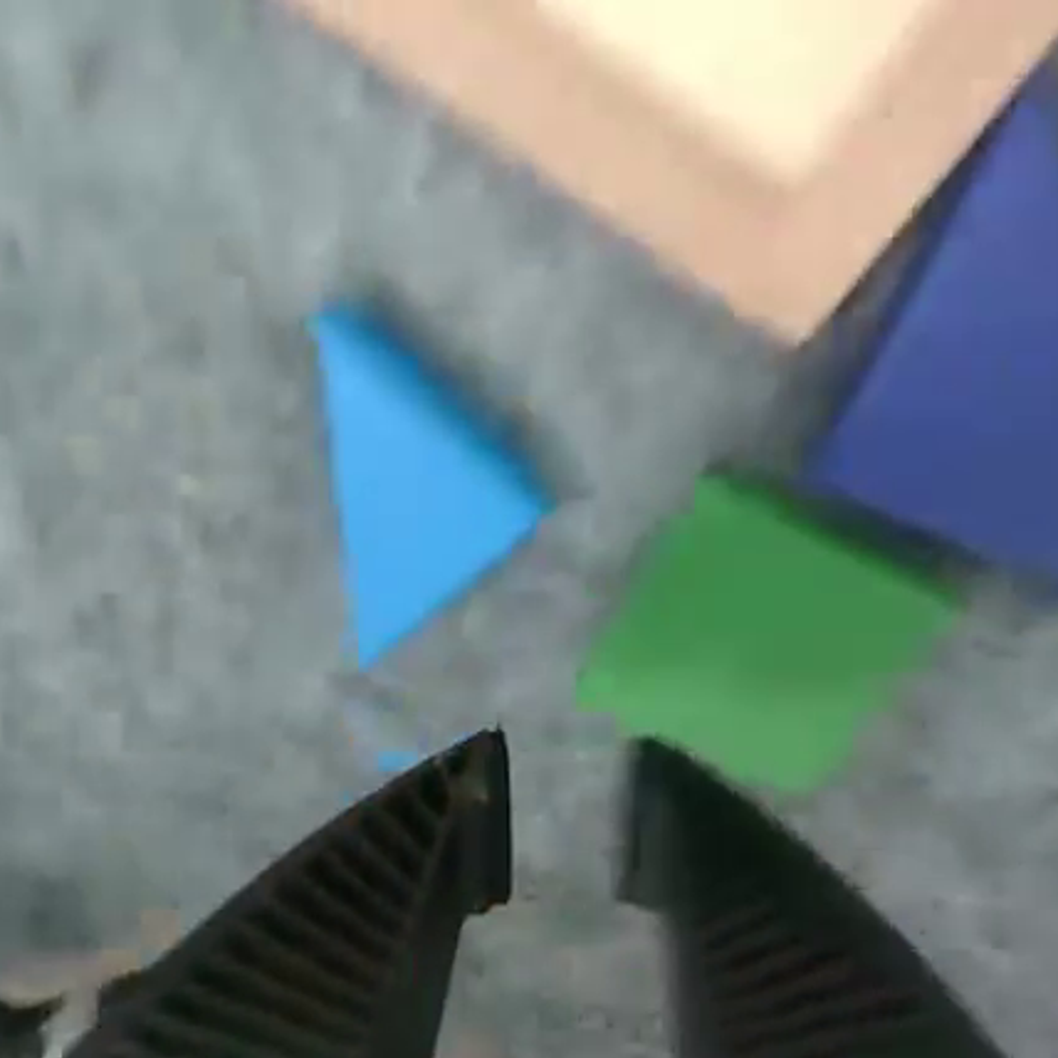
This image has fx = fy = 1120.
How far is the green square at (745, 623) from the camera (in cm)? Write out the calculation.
Physical span ≈ 3.7 cm
Opposite edges: (637, 566), (888, 699)
Apparent span = √((888 − 637)² + (699 − 566)²) = 284 px
Distance = focal length × physical span / apparent span = 1120 × 3.7 / 284 = 14.6 cm
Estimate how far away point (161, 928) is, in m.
0.191
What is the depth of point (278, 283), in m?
0.129
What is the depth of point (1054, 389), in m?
0.125
